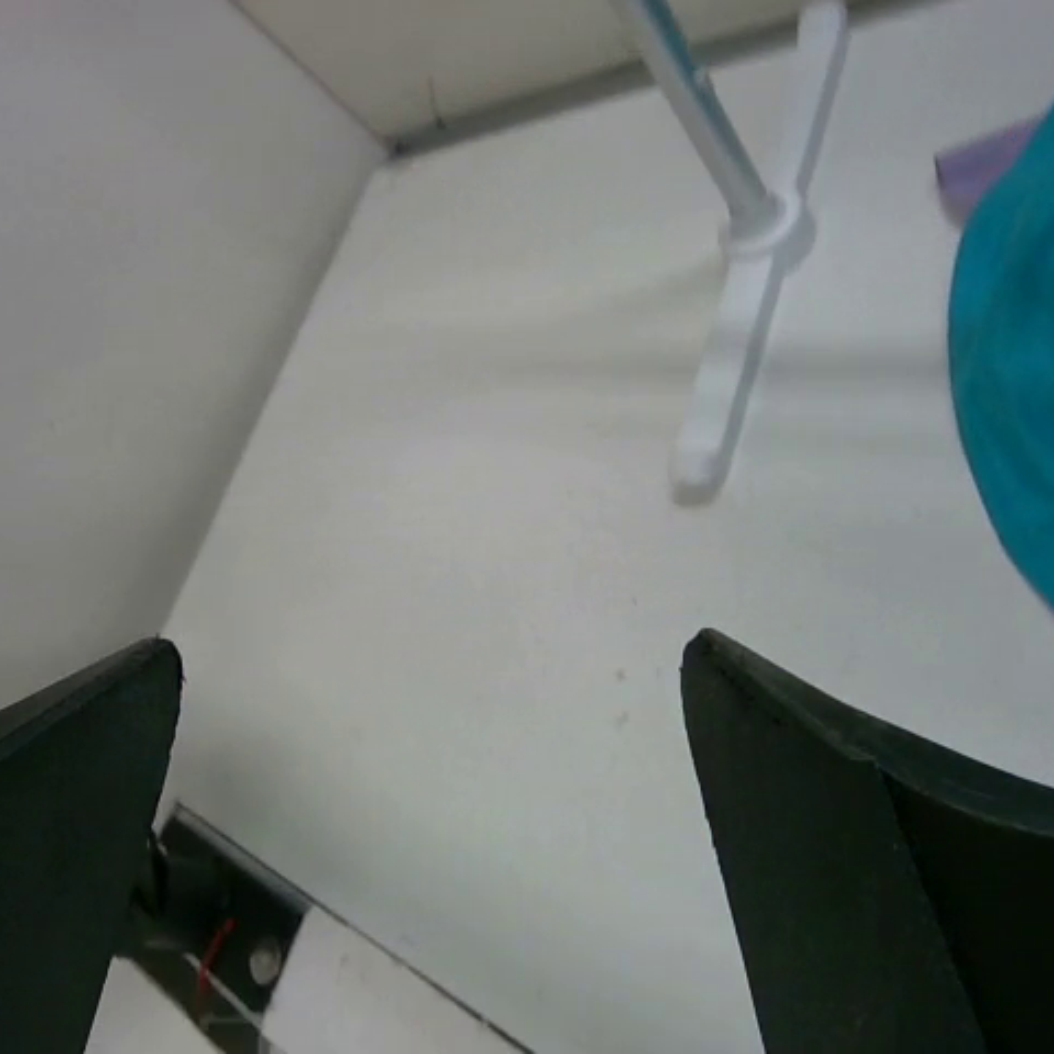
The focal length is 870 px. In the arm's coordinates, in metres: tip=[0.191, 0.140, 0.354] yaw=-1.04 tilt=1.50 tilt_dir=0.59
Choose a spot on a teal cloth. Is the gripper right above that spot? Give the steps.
Teal cloth: at (1052, 317)
Where the gripper would land: (945, 923)
Error right in the image: about 0.131 m
Error up in the image: about 0.231 m
Image right, in the arm's axes = (cos(yaw), sin(yaw)) = (cos(-1.04), sin(-1.04)) = (0.506, -0.862)
Image up, in the arm's axes = (-sin(yaw), cos(yaw)) = (0.862, 0.506)
Move = error right * image right + error up * image up = 0.131 * (0.506, -0.862) + 0.231 * (0.862, 0.506) = (0.265, 0.004) m
New position = tip + move = (0.191, 0.140) + (0.265, 0.004) = (0.456, 0.144) m
Length of the move = sqrt(0.265^2 + 0.004^2) = 0.265 m
Lined up (within 0.02 m)? 0.265 >= 0.02, so no
